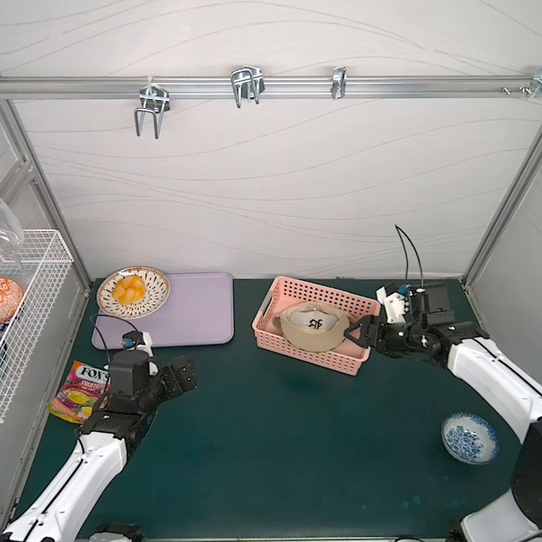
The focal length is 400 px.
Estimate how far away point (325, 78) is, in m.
0.820
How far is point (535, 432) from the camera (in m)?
0.454
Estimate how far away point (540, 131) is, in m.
0.921
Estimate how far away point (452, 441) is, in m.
0.903
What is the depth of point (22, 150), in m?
0.908
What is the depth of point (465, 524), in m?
0.657
